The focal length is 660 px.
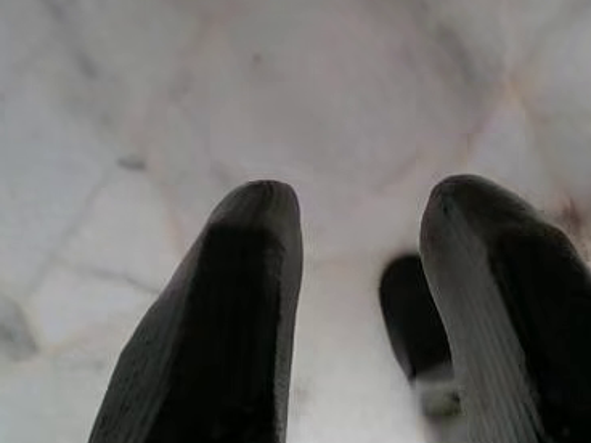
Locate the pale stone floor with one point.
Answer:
[40, 16]

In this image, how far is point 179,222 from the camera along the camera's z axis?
71.1 cm

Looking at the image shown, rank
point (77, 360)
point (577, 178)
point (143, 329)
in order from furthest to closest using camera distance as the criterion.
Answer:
point (77, 360) → point (577, 178) → point (143, 329)

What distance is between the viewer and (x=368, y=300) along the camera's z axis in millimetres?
665

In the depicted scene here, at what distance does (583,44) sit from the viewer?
632 mm

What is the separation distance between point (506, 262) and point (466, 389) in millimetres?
19

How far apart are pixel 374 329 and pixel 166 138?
302 millimetres

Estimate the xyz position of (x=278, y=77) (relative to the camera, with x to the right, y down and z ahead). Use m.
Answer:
(-0.018, -0.155, 0.694)

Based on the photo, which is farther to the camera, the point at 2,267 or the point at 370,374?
the point at 2,267

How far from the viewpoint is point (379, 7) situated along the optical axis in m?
0.675

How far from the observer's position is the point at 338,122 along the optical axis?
67.8 cm

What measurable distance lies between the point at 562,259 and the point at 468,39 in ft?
2.076

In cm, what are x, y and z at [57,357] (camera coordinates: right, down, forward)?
(-25.8, 14.6, 73.6)

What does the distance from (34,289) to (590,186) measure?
1.964 feet

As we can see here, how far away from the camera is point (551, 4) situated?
639mm

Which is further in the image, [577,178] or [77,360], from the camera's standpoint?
[77,360]

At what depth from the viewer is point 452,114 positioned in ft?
2.150

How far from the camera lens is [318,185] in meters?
0.680
